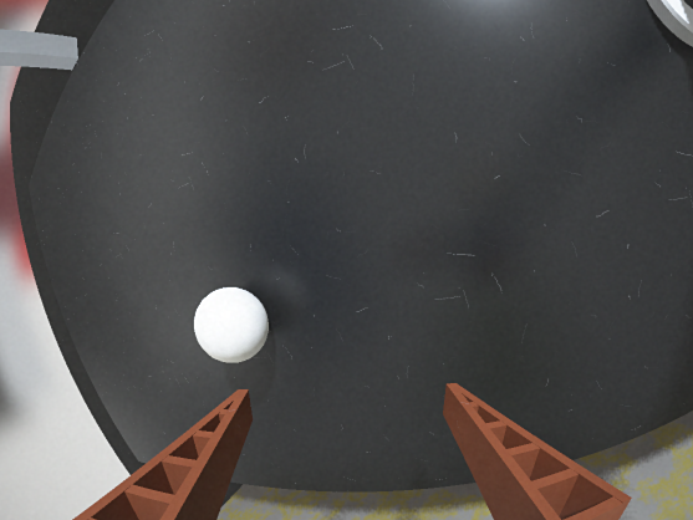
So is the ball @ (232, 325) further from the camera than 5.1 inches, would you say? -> Yes
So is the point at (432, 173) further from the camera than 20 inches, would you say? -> No
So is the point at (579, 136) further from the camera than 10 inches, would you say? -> No
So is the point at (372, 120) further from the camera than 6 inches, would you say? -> Yes
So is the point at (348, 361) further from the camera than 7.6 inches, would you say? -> Yes
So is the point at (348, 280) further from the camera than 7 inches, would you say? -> Yes
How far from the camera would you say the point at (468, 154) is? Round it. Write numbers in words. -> Eight inches
